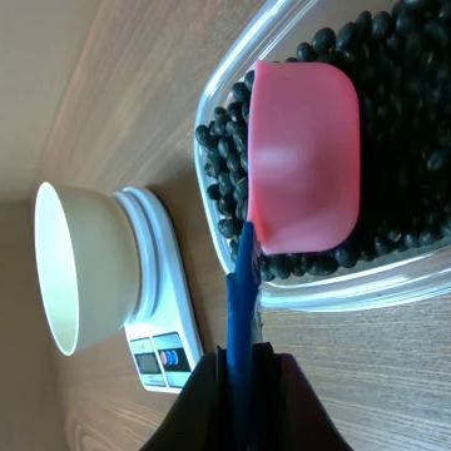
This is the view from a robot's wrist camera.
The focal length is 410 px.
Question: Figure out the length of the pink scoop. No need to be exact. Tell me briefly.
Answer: 6 cm end to end.

